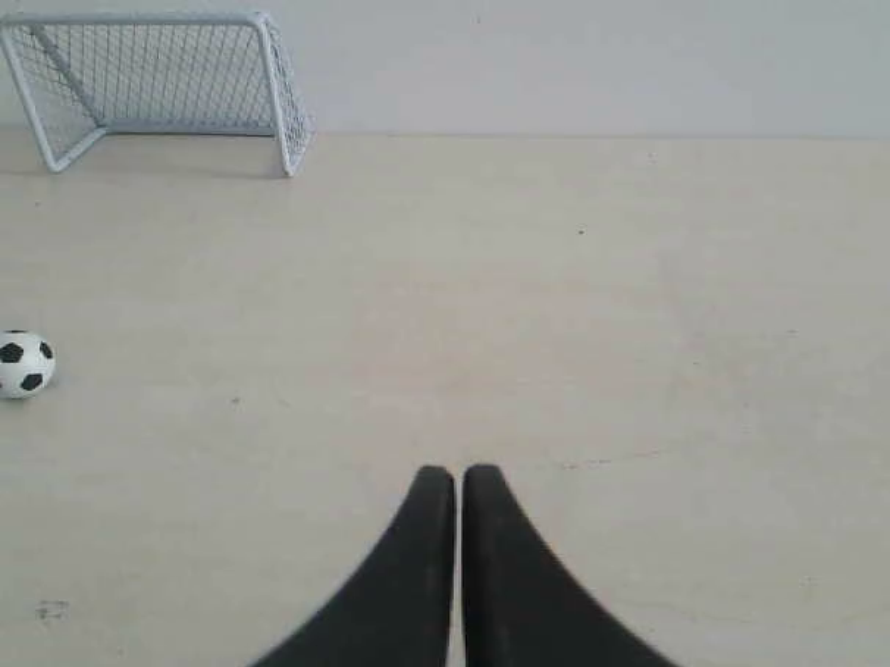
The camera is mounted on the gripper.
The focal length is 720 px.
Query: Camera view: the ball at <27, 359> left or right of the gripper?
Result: left
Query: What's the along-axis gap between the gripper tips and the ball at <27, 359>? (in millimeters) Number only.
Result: 246
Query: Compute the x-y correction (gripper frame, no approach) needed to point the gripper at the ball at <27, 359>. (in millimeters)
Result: 222 to the left; 77 down
